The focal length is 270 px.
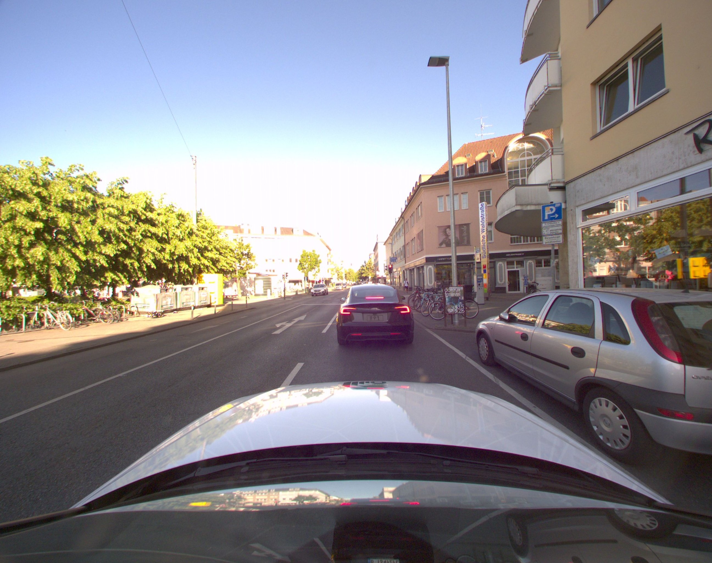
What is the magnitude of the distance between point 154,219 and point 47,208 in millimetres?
4501

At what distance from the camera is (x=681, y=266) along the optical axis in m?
5.66

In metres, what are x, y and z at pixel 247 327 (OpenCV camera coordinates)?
(-4.14, 1.71, 9.76)

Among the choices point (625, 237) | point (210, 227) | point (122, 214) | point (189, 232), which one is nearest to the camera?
point (625, 237)

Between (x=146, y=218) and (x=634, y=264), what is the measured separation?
811 inches

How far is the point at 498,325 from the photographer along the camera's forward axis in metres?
4.24

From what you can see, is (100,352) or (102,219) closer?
(100,352)

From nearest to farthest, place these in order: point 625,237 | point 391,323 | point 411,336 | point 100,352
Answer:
point 391,323 < point 411,336 < point 100,352 < point 625,237

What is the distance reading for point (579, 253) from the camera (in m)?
8.19

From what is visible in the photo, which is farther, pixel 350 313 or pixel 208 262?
pixel 208 262

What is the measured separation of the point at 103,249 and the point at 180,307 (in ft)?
17.0

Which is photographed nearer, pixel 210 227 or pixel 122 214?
pixel 122 214

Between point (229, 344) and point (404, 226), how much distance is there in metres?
35.8

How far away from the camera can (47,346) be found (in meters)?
7.59

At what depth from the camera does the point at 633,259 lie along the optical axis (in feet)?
26.2

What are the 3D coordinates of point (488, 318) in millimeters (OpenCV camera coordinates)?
(2308, 680, 4818)

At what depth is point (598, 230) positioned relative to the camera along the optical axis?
820cm

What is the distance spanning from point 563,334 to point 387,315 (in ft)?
11.1

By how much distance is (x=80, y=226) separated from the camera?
11.2 meters

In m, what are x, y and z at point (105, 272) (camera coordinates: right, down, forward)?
(-12.20, -0.35, 12.73)

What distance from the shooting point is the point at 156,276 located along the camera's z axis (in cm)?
1641

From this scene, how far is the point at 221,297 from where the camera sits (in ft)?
66.3

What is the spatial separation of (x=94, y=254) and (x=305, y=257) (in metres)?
32.3
